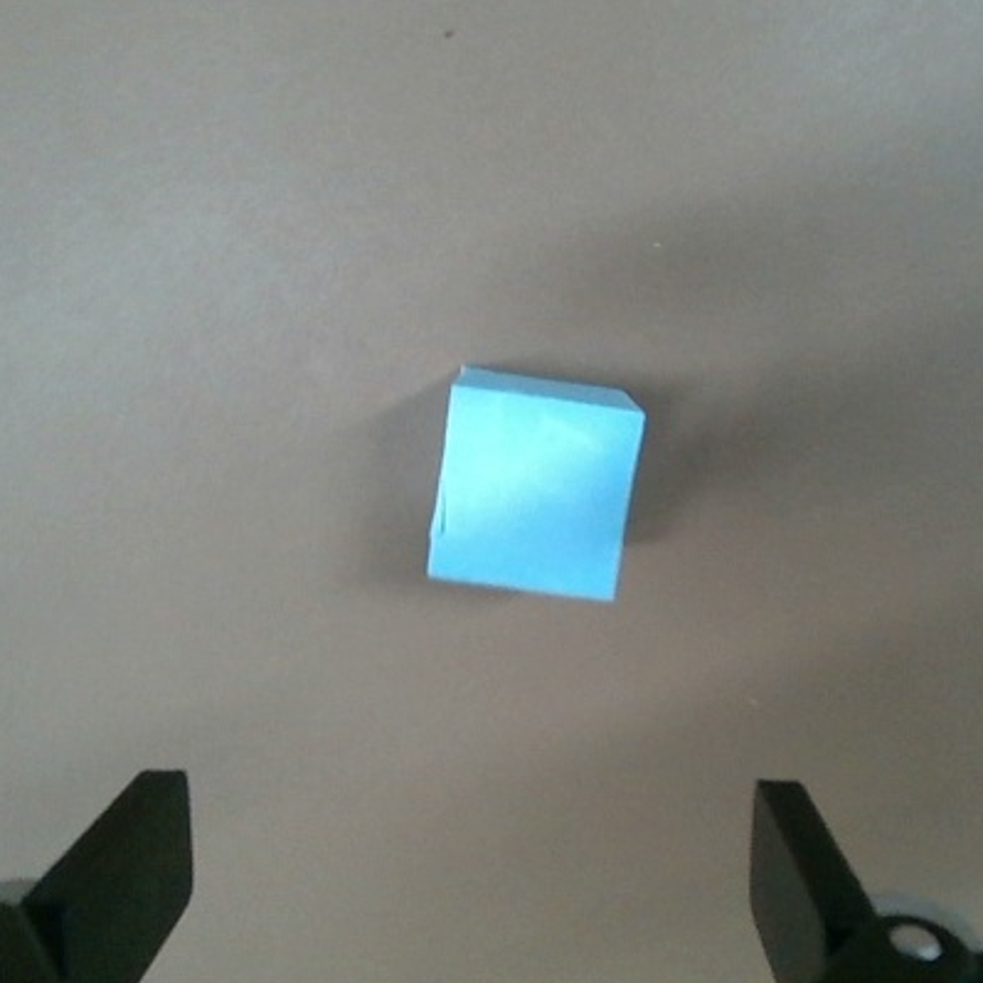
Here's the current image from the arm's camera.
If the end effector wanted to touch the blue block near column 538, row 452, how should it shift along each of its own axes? Go 0.012 m to the right, 0.057 m up and 0.136 m forward.
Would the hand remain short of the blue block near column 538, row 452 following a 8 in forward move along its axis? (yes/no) no
